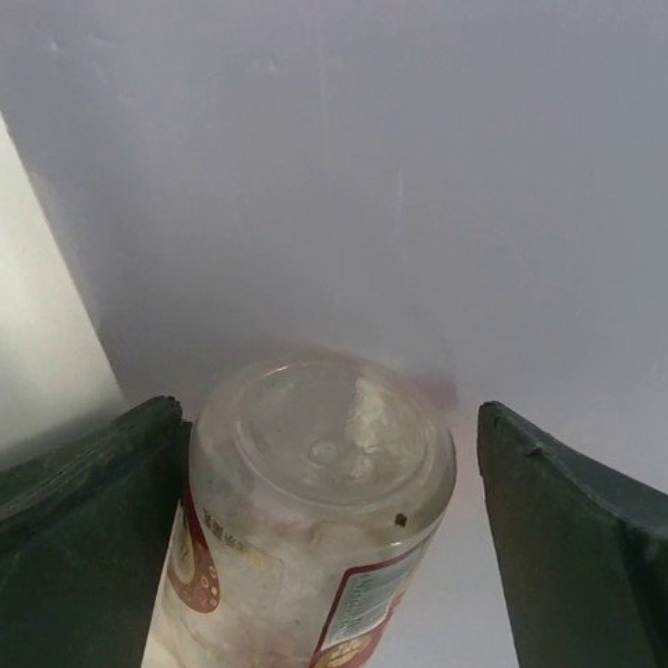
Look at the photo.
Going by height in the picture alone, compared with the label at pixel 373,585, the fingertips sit higher.
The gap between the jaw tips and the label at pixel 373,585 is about 5 centimeters.
